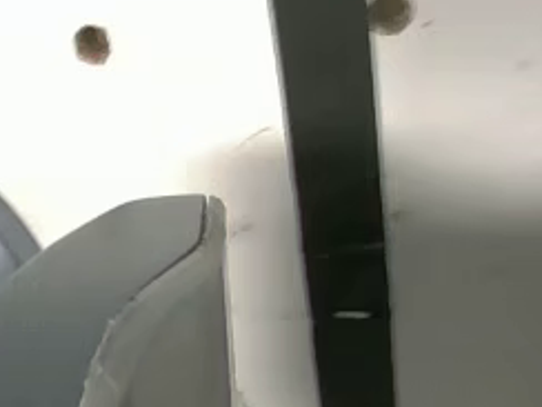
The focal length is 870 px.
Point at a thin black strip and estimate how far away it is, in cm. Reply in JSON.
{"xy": [318, 5], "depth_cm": 17.5}
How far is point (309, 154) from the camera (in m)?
0.192
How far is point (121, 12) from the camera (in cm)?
18.5
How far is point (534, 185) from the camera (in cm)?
18.5
